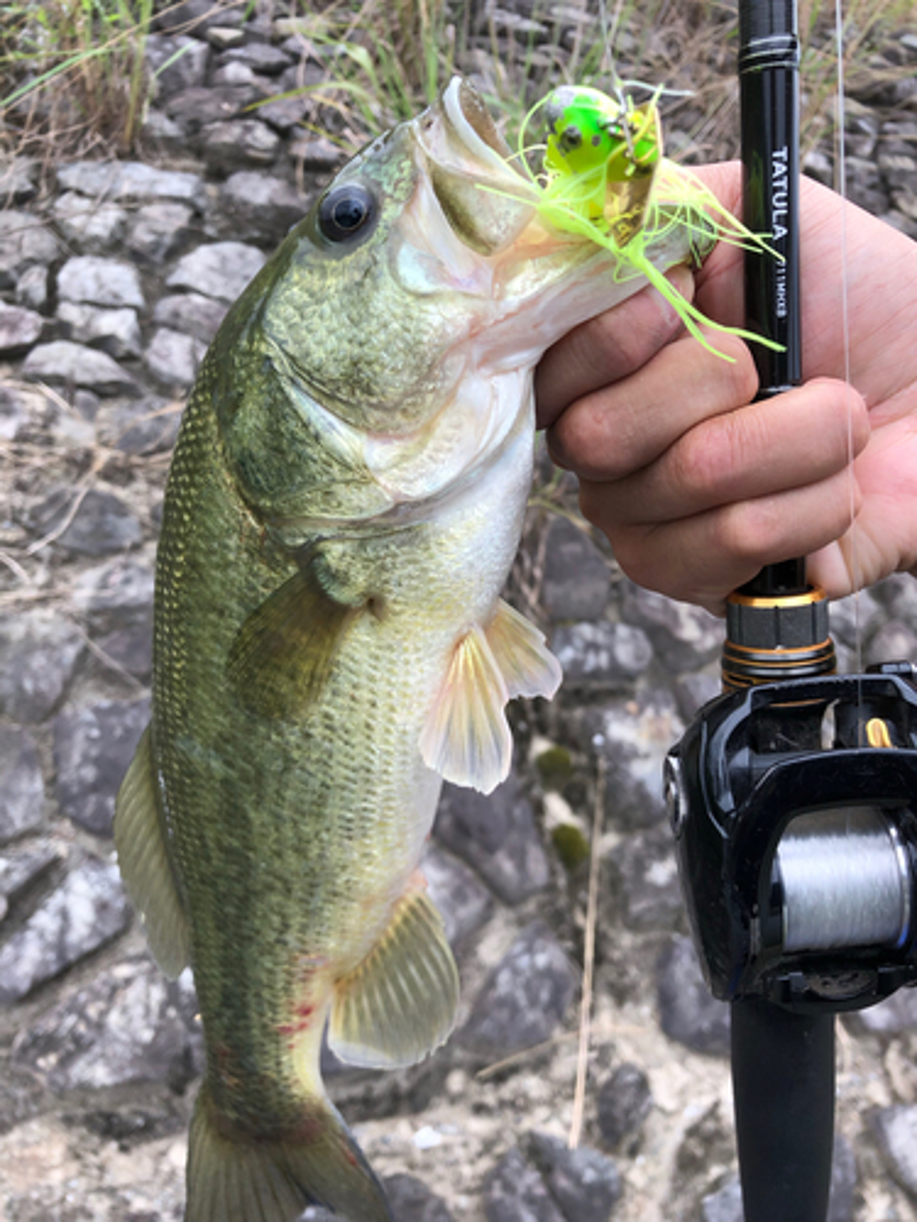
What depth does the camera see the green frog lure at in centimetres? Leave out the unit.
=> 31.5
